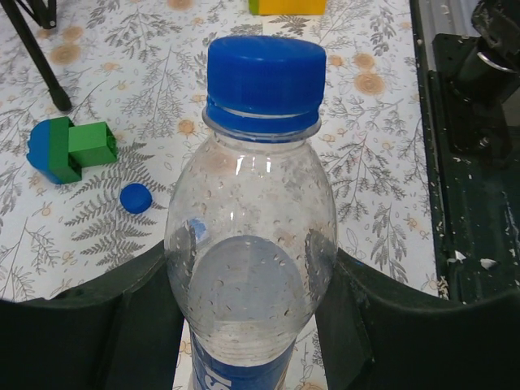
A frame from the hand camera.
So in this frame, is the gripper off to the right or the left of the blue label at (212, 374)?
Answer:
right
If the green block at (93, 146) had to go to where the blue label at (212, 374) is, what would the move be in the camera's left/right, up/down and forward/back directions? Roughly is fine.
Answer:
15 cm right / 12 cm down / 20 cm back
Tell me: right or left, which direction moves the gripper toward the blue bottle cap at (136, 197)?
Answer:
left
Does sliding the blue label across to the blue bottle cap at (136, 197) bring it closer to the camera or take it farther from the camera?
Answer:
farther
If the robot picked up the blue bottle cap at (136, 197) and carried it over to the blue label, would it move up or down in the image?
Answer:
down
